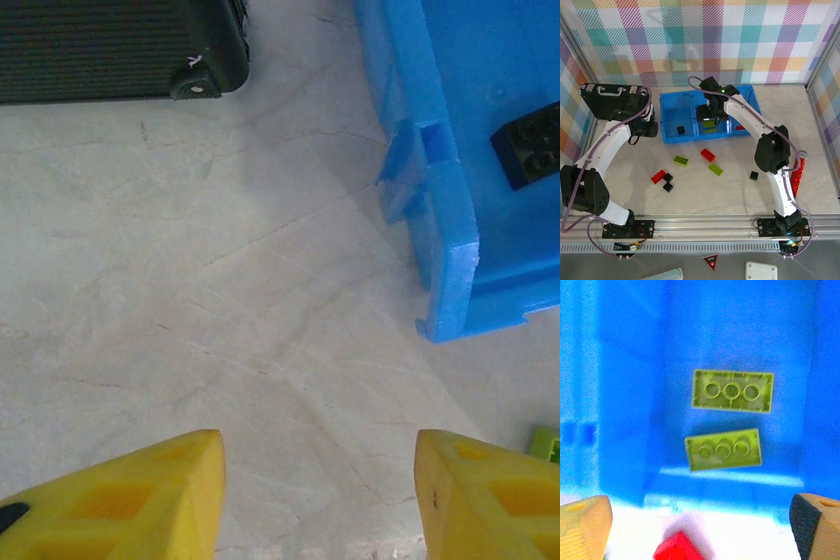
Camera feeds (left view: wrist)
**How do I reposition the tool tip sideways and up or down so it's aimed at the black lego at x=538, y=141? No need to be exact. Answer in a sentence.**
Shift 109 millimetres right and 36 millimetres up.

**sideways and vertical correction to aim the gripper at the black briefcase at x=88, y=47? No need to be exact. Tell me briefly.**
Approximately 91 millimetres left and 77 millimetres up.

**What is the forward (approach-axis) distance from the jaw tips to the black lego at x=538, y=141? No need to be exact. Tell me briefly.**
Roughly 162 millimetres.

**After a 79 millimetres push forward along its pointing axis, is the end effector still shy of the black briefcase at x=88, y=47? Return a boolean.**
True

